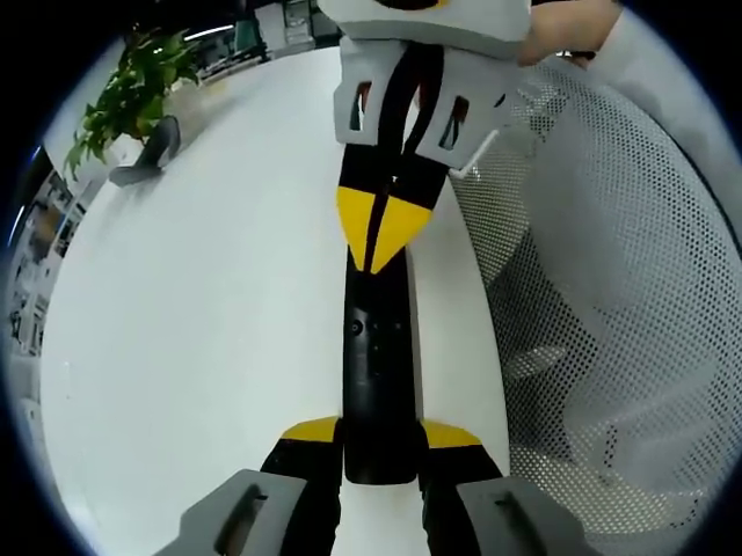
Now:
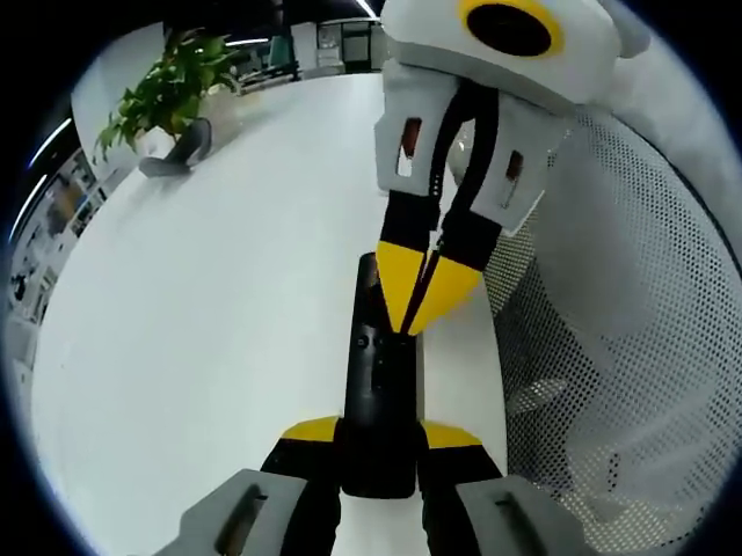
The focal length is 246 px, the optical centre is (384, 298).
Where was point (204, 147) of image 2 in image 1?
[173, 145]
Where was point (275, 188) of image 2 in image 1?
[248, 177]
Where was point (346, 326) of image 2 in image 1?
[338, 314]
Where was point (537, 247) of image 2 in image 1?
[531, 217]
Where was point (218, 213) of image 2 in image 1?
[193, 213]
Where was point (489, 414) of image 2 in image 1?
[490, 395]
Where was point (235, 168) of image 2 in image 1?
[207, 162]
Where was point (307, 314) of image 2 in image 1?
[295, 310]
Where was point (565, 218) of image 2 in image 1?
[556, 186]
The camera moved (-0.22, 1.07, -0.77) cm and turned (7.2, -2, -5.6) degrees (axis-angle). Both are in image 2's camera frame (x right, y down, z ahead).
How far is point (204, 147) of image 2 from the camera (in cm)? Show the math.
In image 1: (173, 145)
Lens distortion: too large to triangulate
Depth ≈ 31.5 cm
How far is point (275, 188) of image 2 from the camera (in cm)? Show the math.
In image 1: (248, 177)
Lens distortion: too large to triangulate
Depth ≈ 24.5 cm
